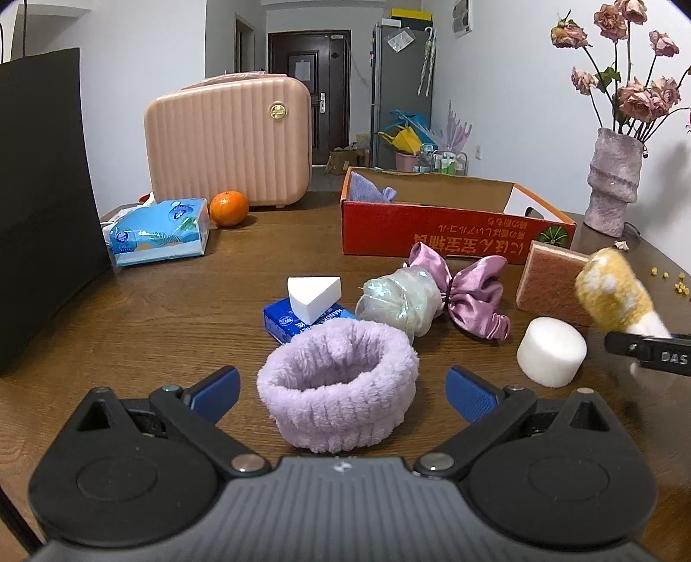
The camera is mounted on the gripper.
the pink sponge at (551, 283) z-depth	28.3 cm
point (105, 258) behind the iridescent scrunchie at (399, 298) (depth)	13.2 cm
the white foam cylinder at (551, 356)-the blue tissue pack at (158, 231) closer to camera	the white foam cylinder
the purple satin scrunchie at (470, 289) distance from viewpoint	26.5 cm
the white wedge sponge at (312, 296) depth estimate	24.6 cm
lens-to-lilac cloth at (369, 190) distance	41.7 cm
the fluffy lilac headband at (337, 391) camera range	16.2 cm
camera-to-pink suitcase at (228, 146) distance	48.9 cm
